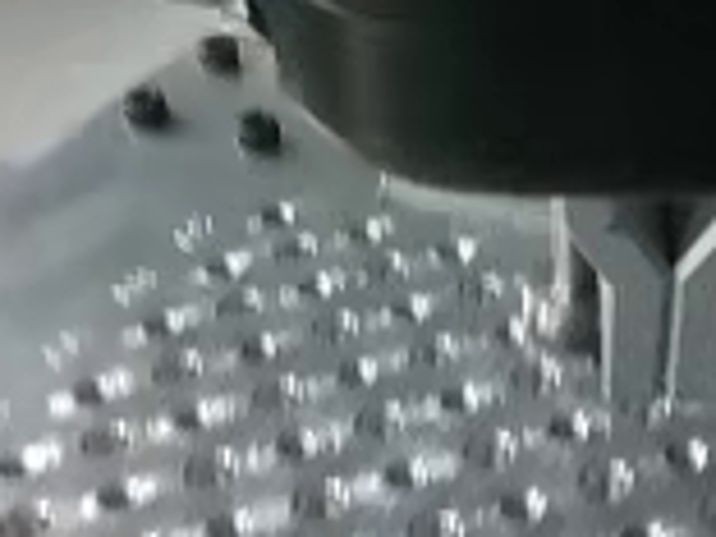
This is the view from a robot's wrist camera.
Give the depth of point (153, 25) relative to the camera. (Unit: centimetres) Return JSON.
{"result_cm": 193.9}
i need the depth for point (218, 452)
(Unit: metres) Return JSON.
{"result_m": 0.235}
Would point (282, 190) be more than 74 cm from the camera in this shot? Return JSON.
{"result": false}
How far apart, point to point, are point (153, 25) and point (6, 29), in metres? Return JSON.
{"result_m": 0.199}
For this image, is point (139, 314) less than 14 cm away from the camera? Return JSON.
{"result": false}
